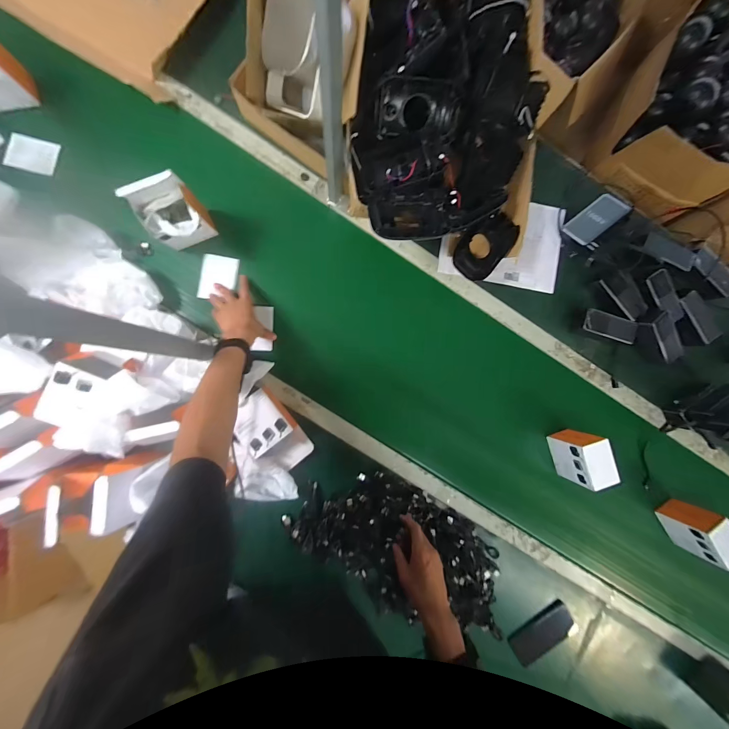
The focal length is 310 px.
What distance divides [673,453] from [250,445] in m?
1.018

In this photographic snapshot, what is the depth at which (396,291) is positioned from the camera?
78.6 cm

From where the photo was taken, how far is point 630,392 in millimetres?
762

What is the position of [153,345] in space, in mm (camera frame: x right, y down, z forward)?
(-375, -34, 548)

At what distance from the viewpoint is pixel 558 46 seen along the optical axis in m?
1.202

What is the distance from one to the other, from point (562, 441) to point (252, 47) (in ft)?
3.209

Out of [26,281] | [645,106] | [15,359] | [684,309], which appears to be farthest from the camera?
[645,106]

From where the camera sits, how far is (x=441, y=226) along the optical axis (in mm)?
593

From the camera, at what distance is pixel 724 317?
74.5cm

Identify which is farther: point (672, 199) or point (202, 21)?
point (672, 199)

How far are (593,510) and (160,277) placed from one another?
3.754ft

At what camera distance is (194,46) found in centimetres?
66.6

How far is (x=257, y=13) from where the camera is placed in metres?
0.518

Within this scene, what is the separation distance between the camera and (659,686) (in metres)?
0.744

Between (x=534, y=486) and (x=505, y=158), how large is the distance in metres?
0.739

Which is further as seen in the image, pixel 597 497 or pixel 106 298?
pixel 597 497

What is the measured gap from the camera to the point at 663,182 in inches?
48.41

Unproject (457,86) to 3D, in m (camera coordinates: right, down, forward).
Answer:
(0.169, -0.505, 0.557)

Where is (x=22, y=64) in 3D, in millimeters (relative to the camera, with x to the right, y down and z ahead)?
(-683, -600, 614)

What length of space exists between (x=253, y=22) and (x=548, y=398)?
0.954 metres

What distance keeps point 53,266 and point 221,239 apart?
30.3 cm

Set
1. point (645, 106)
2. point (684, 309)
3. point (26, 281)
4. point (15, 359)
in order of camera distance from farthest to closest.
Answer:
1. point (645, 106)
2. point (684, 309)
3. point (15, 359)
4. point (26, 281)
